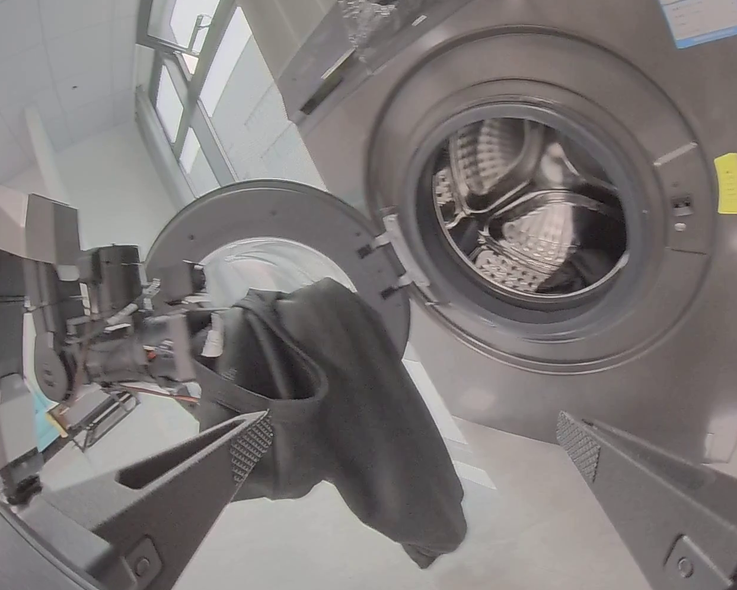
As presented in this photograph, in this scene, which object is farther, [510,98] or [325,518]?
[325,518]

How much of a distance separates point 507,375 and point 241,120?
2393 millimetres

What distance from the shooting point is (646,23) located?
120 millimetres

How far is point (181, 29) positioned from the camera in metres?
1.856

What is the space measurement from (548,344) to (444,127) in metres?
0.324

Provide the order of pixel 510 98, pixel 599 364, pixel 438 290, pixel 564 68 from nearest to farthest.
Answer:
pixel 564 68 < pixel 510 98 < pixel 599 364 < pixel 438 290

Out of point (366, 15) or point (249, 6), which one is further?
point (249, 6)

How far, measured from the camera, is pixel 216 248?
1.409 ft

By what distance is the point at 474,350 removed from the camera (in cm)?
50.5

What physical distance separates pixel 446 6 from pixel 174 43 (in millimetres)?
3205

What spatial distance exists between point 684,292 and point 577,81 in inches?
9.47

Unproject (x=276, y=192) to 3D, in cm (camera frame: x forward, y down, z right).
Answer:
(42.1, -14.5, -13.4)

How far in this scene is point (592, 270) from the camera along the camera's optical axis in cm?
39.3

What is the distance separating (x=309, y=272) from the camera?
433 millimetres

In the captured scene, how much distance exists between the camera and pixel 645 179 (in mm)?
200

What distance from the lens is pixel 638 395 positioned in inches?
12.51

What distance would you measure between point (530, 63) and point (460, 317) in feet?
1.244

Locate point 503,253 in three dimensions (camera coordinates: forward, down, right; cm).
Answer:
(67.0, -9.4, 31.3)

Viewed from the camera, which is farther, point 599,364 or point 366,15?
point 599,364

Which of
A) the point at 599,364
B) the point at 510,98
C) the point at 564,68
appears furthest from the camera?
the point at 599,364

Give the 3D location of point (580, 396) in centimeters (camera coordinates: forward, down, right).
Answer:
(39.5, 16.4, 31.6)

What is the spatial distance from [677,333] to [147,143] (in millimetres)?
4509

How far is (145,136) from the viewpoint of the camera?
9.825 ft
